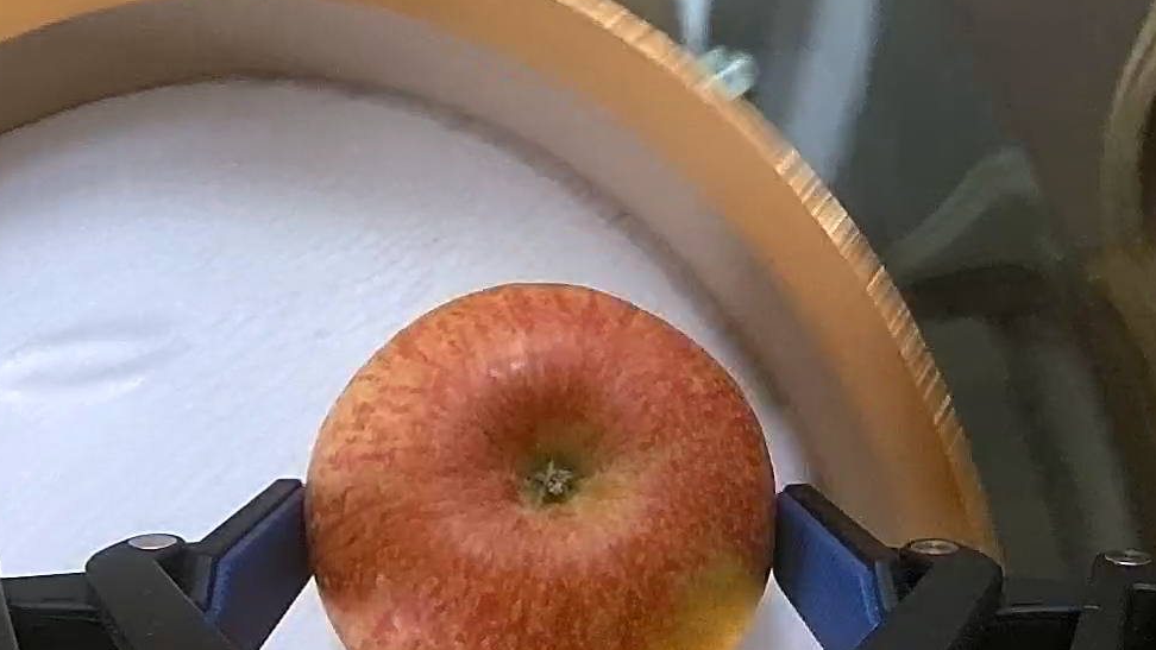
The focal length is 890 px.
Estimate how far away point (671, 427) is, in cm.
12.5
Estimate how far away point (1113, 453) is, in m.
0.248
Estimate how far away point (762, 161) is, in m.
0.163
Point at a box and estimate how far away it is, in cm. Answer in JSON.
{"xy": [822, 216], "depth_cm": 15.7}
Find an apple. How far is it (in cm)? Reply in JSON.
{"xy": [542, 513], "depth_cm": 12.0}
